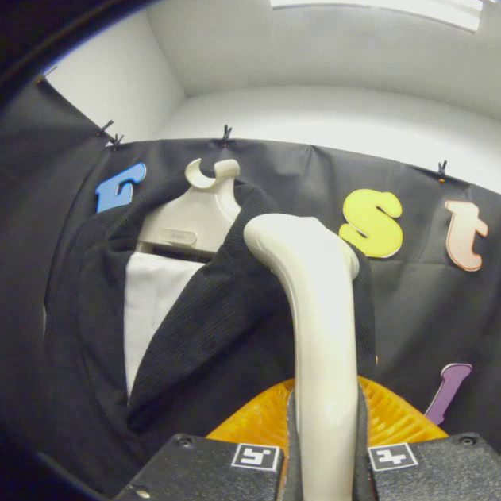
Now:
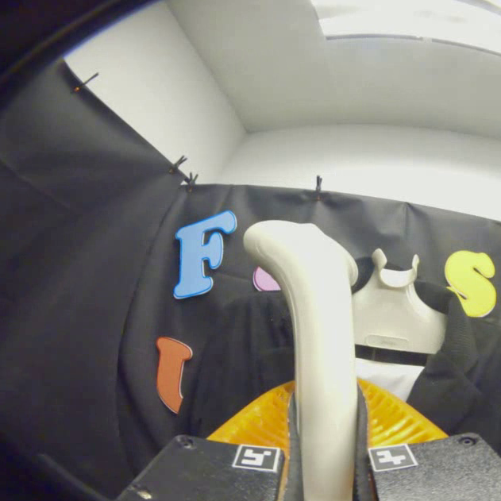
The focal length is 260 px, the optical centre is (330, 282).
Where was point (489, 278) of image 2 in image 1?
[395, 218]
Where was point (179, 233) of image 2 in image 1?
[99, 188]
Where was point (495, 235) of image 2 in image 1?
[406, 177]
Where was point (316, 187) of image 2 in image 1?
[223, 136]
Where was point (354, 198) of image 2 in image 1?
[258, 142]
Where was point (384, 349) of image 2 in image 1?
[180, 247]
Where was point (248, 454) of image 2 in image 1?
on the gripper
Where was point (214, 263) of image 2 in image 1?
hidden
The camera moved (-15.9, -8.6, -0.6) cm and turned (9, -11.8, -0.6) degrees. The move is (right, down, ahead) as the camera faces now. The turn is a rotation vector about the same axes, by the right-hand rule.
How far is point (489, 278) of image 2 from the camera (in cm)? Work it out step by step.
In image 1: (395, 218)
Lens distortion: too large to triangulate
Estimated depth ≈ 72.0 cm
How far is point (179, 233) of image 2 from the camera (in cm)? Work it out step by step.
In image 1: (99, 188)
Lens distortion: too large to triangulate
Estimated depth ≈ 84.7 cm
